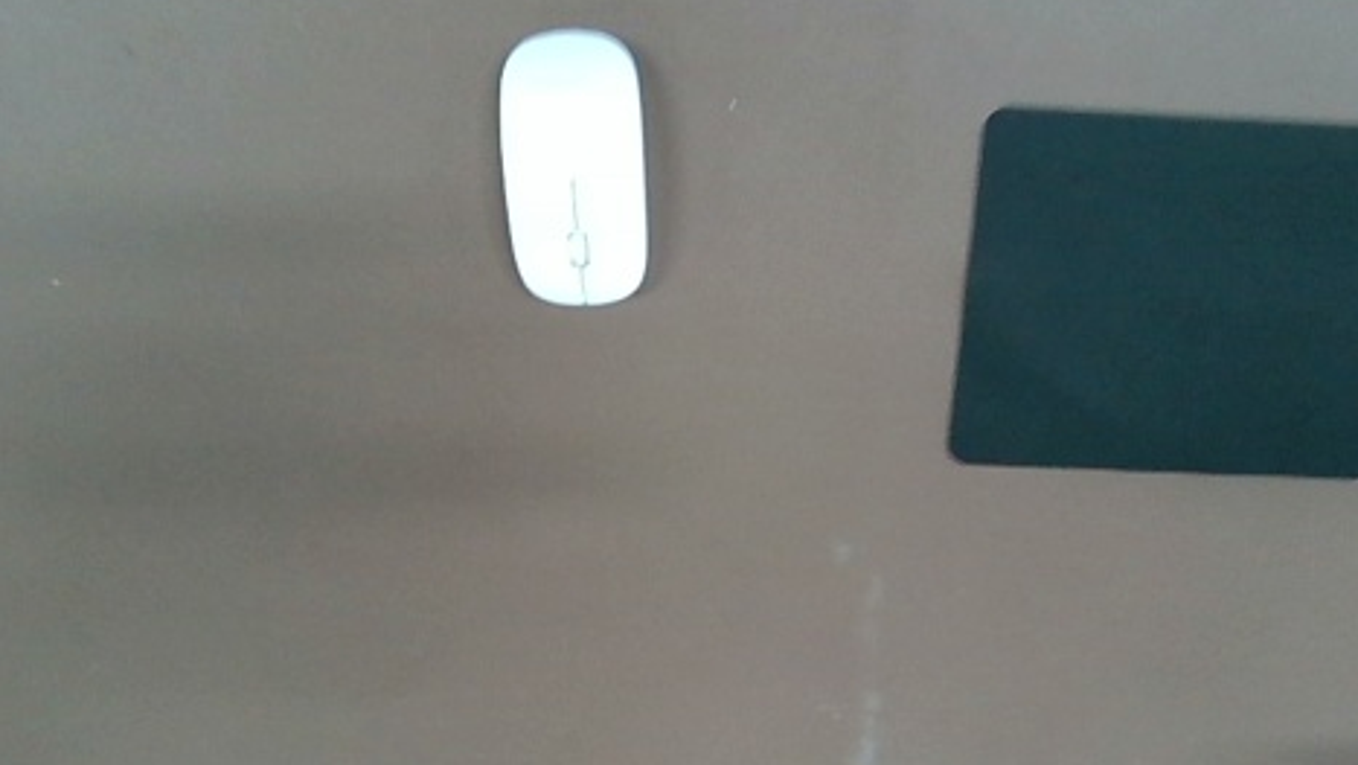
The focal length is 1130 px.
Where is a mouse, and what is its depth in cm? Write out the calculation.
Pixel: (571, 109)
Opposite edges: (565, 29), (581, 305)
Size in pixels = √((581 − 565)² + (305 − 29)²) = 276 px
Physical size ≈ 11.4 cm
Depth = focal length × physical size ÷ size in pixels = 1130 × 11.4 ÷ 276 = 46.7 cm
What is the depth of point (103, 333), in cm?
50.4
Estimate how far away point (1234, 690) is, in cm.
57.5
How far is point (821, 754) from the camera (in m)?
0.586
